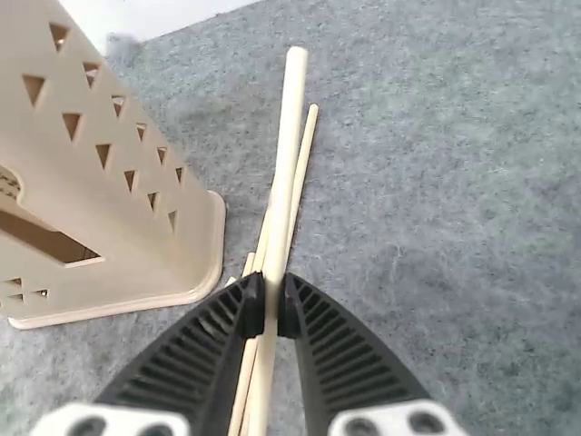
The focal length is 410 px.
Q1. Let me know the depth of the spot at pixel 234,304. (in centimeters) Answer in a sentence.
A1. From where the picture was taken, the spot at pixel 234,304 is about 11.4 cm away.

Q2. Let me know the depth of the beige perforated basket at 91,182. (in centimeters) Answer in a sentence.
A2. From where the picture was taken, the beige perforated basket at 91,182 is about 14.8 cm away.

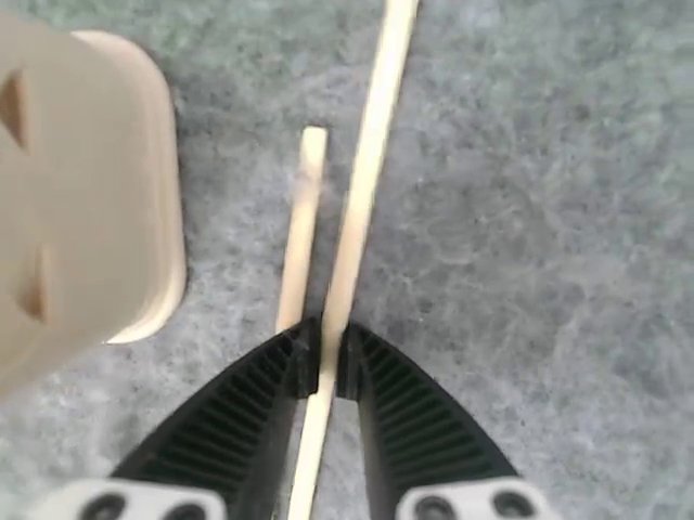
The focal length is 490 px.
Q3. Let me know the depth of the long chopstick at 368,163. (in centimeters) Answer in a sentence.
A3. From where the picture was taken, the long chopstick at 368,163 is about 11.2 cm away.

Q4. Let me know the depth of the short chopstick at 305,217. (in centimeters) Answer in a sentence.
A4. From where the picture was taken, the short chopstick at 305,217 is about 11.6 cm away.

